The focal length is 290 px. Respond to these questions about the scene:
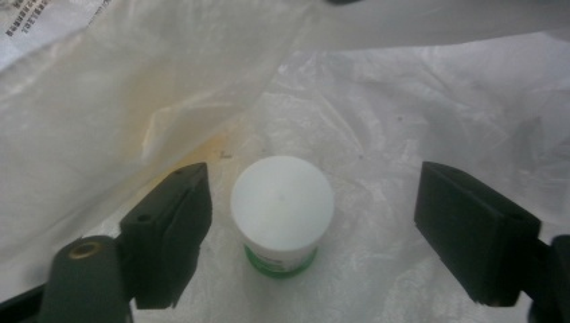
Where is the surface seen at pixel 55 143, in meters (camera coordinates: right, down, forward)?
(-0.137, -0.011, 0.172)

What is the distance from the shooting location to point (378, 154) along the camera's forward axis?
0.189m

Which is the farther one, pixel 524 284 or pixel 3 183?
pixel 3 183

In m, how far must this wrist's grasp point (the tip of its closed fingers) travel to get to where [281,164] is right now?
0.013

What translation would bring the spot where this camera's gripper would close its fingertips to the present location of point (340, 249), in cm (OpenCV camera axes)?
(2.0, 4.0, 4.3)

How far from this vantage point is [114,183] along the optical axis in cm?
17.0

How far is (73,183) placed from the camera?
166 millimetres

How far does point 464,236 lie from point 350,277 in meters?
0.081

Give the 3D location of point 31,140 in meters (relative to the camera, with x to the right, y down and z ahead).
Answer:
(-0.149, -0.012, 0.170)

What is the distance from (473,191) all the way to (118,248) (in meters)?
0.090

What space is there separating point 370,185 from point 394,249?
0.039 m

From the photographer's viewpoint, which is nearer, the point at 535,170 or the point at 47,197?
the point at 47,197

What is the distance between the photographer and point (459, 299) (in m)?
0.147

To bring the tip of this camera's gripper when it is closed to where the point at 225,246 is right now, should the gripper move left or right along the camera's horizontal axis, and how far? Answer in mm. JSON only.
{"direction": "left", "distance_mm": 41}

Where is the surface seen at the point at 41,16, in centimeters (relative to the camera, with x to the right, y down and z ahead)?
(-16.2, -9.6, 19.3)

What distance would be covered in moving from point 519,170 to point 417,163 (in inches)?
2.66

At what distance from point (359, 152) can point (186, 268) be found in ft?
0.451

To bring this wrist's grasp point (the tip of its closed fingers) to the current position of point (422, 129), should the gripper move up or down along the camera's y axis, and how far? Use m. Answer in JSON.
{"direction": "up", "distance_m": 0.030}

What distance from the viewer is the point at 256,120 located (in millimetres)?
194

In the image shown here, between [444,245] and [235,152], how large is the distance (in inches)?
4.94

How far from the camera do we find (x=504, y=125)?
0.686 feet

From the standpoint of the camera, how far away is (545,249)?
6.7cm

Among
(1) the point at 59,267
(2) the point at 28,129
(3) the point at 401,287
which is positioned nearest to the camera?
(1) the point at 59,267

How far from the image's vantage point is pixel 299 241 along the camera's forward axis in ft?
0.337

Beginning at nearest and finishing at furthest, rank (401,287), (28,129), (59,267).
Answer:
(59,267) → (401,287) → (28,129)

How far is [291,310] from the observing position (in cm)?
14.1

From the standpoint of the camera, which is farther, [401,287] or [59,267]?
[401,287]
